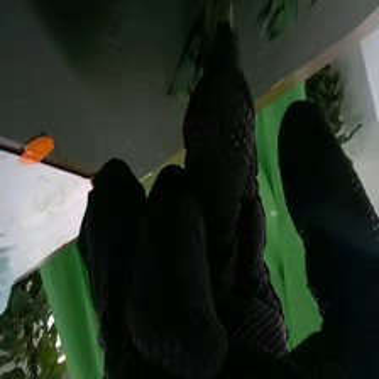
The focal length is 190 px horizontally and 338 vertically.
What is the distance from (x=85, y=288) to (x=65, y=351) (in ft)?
0.802

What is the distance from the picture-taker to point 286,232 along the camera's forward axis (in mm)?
1307

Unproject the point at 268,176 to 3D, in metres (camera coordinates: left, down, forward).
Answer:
(-0.540, -0.045, 1.342)

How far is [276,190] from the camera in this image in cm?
133.3

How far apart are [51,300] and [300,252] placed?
167.2cm

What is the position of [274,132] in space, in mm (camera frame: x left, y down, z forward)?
(-584, -218, 1332)

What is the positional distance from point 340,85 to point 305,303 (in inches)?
84.68

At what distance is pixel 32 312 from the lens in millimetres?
2322

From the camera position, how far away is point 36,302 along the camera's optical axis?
2345 mm

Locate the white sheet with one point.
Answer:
(43, 203)

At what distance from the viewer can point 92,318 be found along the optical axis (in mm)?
1384

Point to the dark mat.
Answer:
(110, 110)

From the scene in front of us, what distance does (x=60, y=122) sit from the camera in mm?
111

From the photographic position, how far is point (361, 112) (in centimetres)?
245.9

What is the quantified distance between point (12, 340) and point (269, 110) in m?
3.028

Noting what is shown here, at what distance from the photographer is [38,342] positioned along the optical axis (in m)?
2.382
